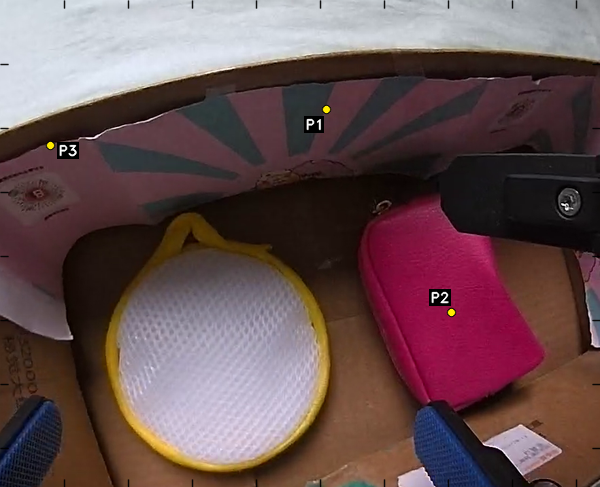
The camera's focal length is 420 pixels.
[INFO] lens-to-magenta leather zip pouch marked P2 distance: 0.18 metres
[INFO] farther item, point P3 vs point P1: point P1
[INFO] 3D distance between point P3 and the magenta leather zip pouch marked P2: 0.17 metres
